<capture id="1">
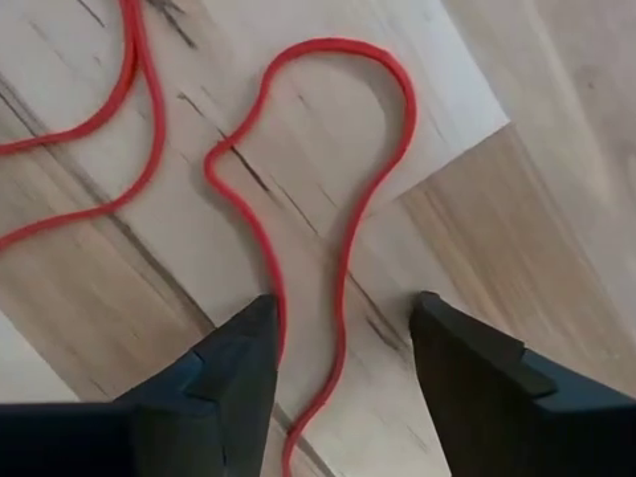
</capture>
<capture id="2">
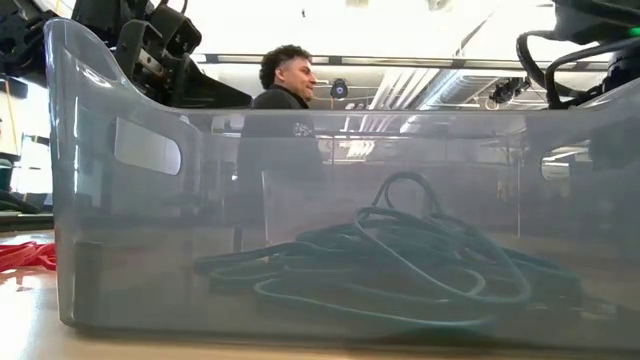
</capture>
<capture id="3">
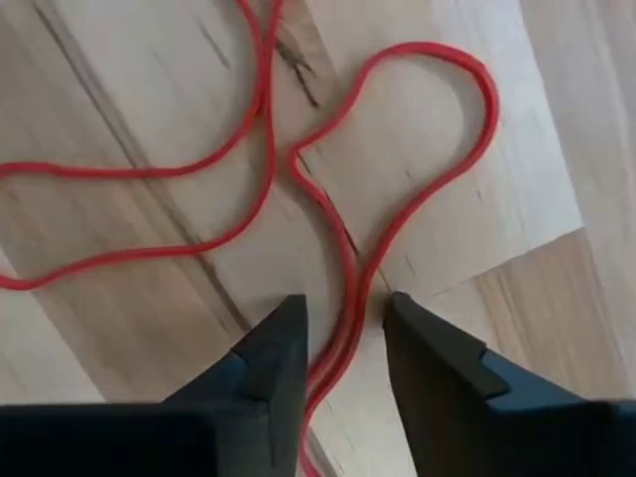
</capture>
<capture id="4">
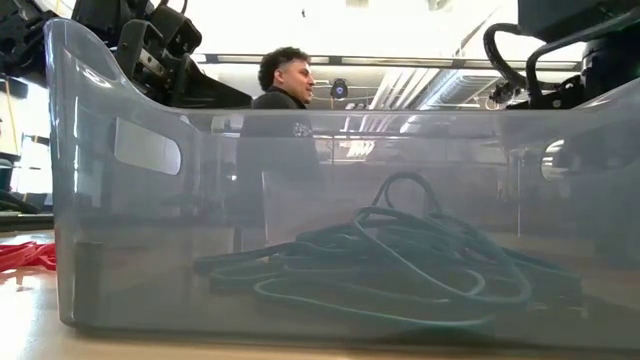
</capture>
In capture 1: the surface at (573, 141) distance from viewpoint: 0.102 m
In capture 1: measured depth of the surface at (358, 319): 0.110 m
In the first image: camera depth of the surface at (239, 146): 0.101 m
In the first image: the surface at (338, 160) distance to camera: 0.102 m
